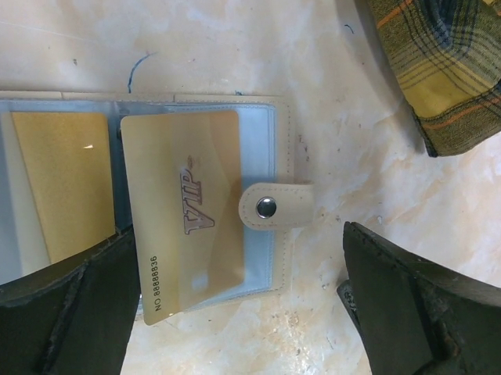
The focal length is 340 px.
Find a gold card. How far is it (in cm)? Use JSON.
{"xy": [180, 144], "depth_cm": 13.7}
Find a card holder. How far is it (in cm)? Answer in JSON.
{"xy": [261, 113], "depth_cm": 16.3}
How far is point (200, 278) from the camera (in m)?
0.150
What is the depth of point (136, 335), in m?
0.165
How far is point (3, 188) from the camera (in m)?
0.126
